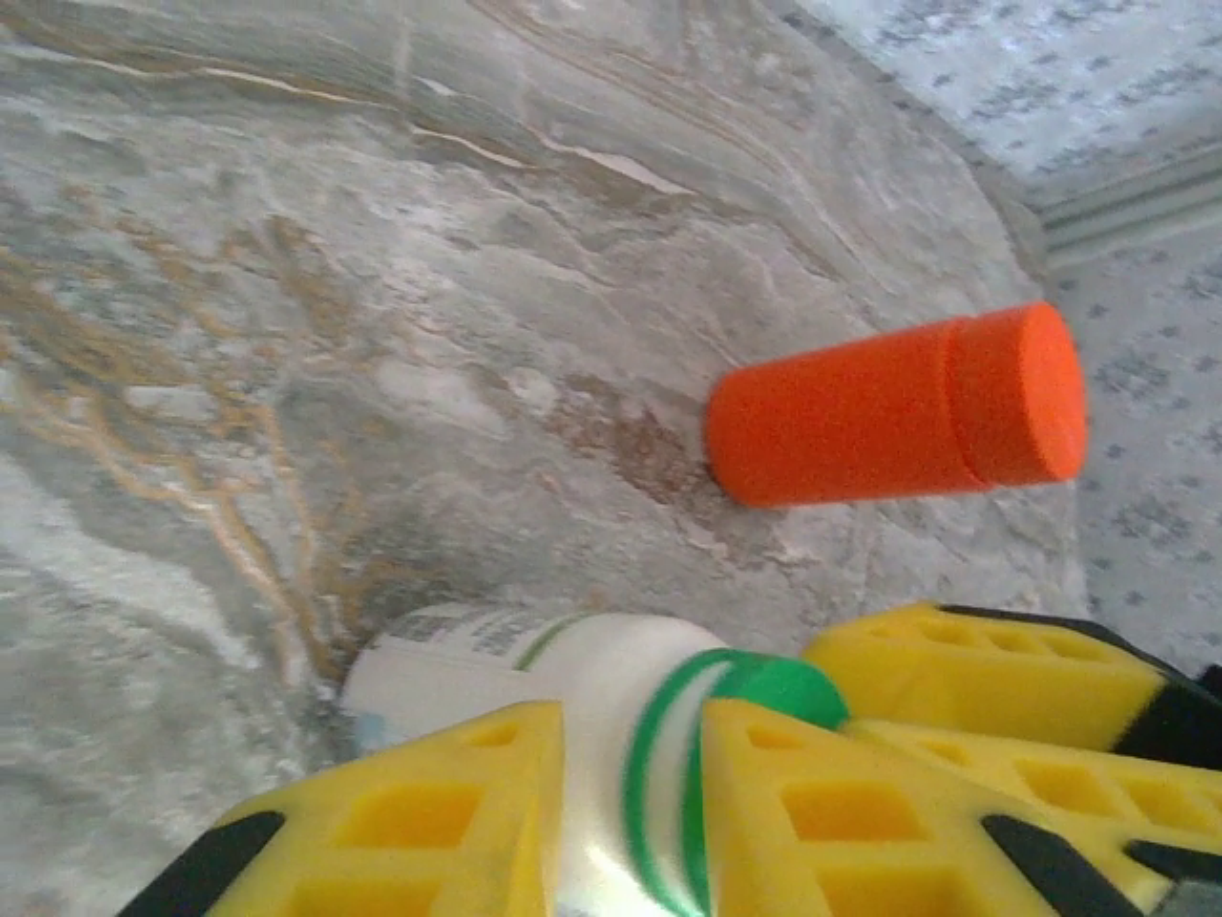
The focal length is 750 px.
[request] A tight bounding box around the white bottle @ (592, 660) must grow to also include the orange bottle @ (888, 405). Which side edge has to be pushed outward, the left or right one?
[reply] right
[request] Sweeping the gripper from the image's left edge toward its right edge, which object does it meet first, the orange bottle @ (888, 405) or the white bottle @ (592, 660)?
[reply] the white bottle
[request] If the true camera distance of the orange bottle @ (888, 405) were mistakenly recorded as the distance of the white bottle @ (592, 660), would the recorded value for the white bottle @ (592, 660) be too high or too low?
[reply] too high
